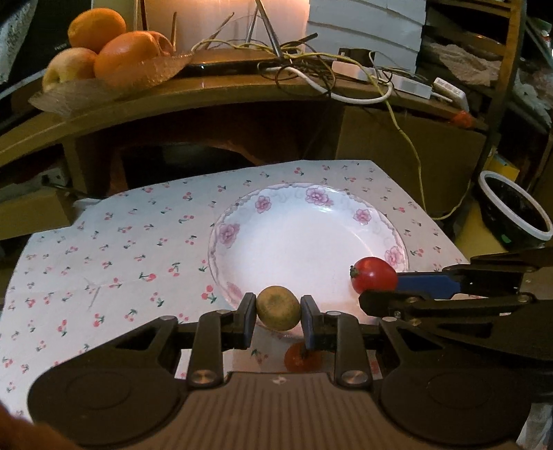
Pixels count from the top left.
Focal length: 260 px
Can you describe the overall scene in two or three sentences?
A black gripper holds a small, round brownish-green fruit over a table covered with a white cloth printed with small flowers. A white plate with pink floral decorations sits on the table, with red round fruit nearby. Behind it, a wooden shelf holds a bowl of fruit and some cables.

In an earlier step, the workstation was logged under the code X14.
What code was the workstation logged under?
Code X14

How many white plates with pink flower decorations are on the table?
One plate

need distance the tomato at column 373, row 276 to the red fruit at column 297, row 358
0.076m

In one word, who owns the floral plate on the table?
Unknown; the photo can't show who owns it.

